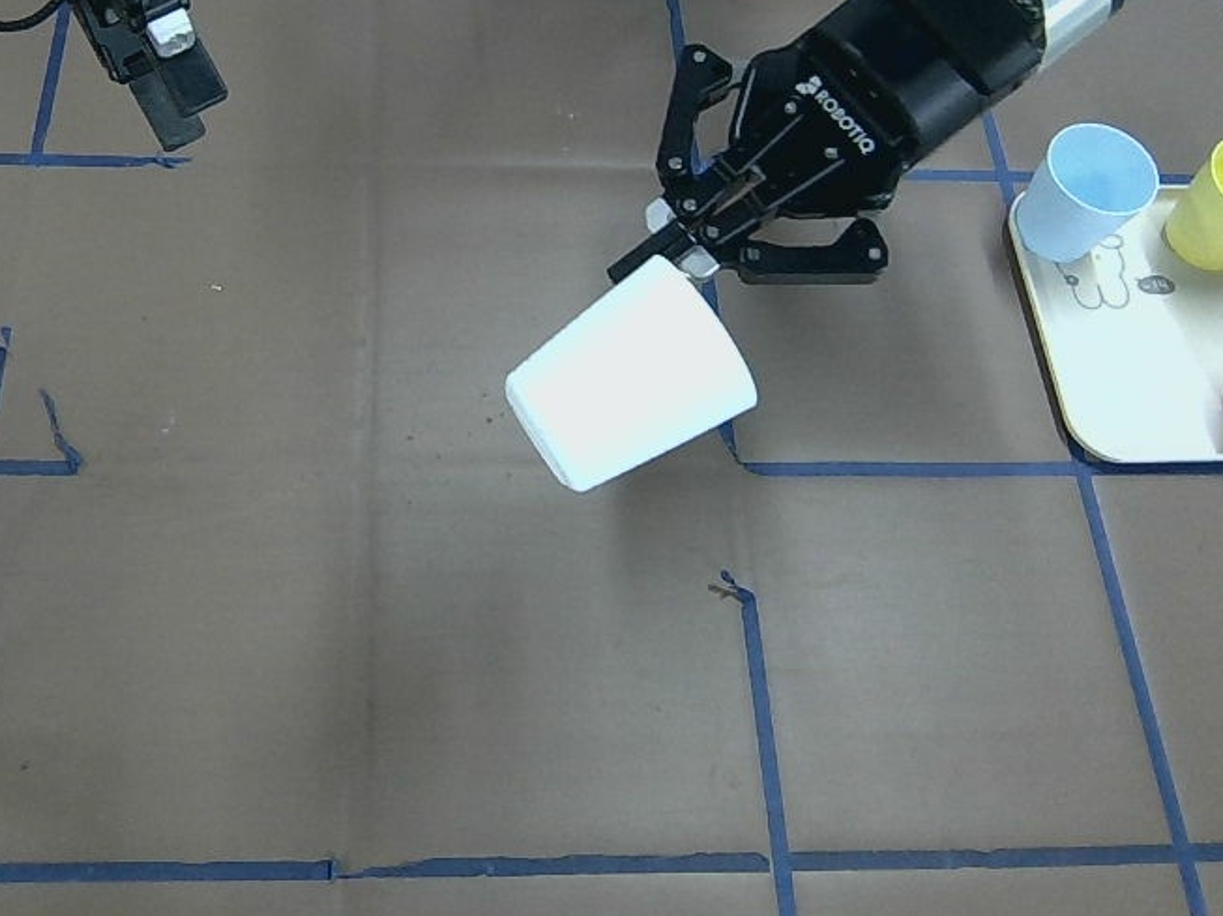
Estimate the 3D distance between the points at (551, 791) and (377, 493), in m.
0.210
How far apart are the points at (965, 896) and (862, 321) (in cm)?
37.1
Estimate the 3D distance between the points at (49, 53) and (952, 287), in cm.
70.1
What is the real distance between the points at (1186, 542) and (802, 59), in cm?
52.6
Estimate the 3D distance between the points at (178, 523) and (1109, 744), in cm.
58.6
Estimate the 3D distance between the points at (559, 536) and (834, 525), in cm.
18.0
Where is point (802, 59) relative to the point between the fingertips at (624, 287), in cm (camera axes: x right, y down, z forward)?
7.4, -9.6, -0.7
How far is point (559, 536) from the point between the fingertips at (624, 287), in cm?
32.5
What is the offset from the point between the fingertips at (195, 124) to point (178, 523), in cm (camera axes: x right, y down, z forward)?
-6.2, 22.6, 24.1
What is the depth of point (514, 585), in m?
0.821
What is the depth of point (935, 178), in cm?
99.0
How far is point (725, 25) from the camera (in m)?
1.052
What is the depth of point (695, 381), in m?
0.526
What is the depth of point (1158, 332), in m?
0.928
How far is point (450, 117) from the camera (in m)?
0.994
